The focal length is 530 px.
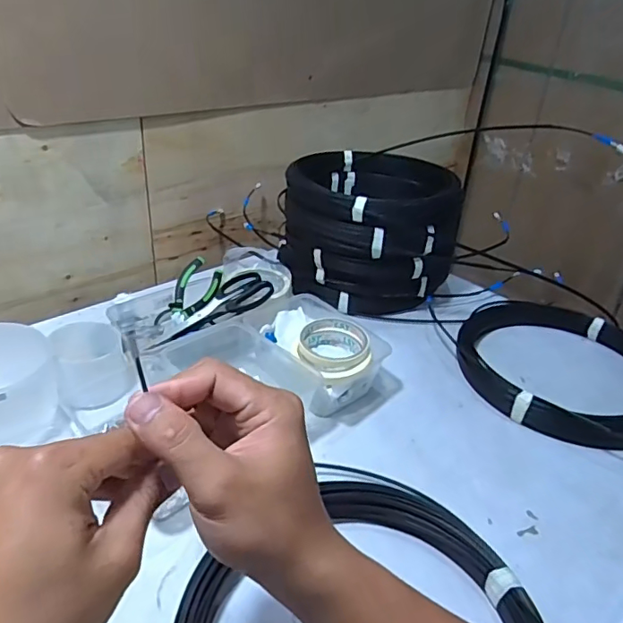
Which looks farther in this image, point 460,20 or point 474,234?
point 474,234

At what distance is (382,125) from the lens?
1.20m

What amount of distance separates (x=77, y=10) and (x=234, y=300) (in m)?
0.46

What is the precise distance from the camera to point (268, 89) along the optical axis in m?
1.02

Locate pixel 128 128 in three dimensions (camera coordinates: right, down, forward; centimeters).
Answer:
(-30.1, -30.1, 86.5)

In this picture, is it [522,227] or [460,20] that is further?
[522,227]

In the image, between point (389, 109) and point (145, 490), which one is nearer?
point (145, 490)

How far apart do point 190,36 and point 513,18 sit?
0.86m

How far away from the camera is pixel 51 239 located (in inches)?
33.80

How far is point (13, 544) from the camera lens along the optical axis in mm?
202

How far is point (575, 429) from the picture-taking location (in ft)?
1.99

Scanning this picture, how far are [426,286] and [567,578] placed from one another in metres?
0.46

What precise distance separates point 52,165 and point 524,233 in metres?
1.19

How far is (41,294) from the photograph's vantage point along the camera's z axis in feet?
2.91

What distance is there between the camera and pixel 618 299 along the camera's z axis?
1.32 meters

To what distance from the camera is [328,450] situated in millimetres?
595

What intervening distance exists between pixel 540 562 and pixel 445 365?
11.97 inches

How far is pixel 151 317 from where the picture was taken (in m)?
0.72

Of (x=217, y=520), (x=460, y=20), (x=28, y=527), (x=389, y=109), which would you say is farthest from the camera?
(x=460, y=20)

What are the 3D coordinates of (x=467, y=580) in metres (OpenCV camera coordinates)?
(0.138, 0.239, 0.466)

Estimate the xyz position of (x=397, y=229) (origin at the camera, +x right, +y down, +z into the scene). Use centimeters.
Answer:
(12.1, -11.5, 74.8)

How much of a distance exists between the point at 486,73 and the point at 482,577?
1317 mm

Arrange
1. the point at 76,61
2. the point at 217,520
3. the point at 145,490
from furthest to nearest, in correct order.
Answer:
the point at 76,61 > the point at 145,490 > the point at 217,520
